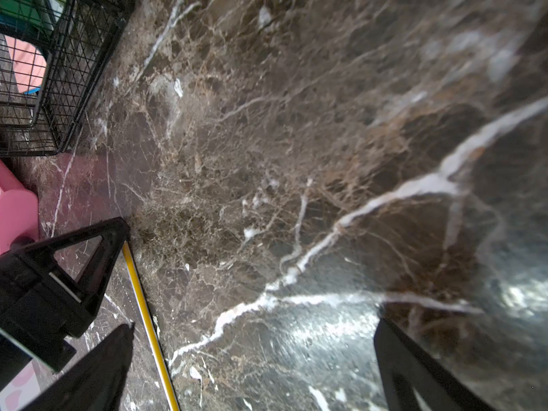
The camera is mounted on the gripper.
Gripper-view vertical move to the yellow strip = Down.
forward gripper travel left to the yellow strip = 6.9 centimetres.
L/R offset from the fingertips to the yellow strip = Left 8.0 centimetres.
